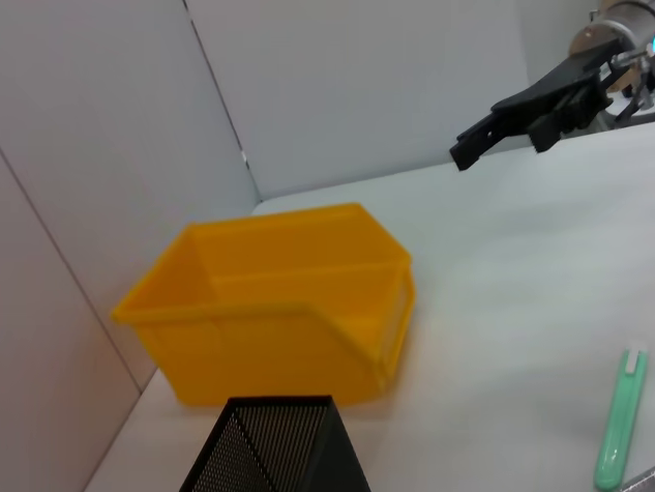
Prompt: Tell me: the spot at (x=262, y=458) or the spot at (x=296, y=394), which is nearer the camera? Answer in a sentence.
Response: The spot at (x=262, y=458) and the spot at (x=296, y=394) differ in depth, and the closer of them is the spot at (x=262, y=458).

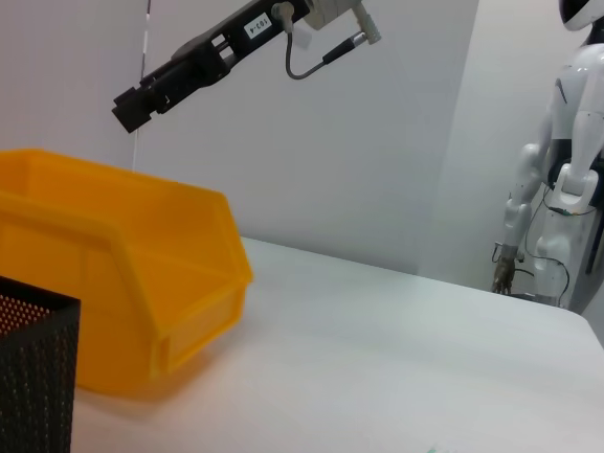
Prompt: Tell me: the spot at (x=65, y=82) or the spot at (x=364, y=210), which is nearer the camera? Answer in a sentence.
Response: The spot at (x=65, y=82) and the spot at (x=364, y=210) differ in depth, and the closer of them is the spot at (x=65, y=82).

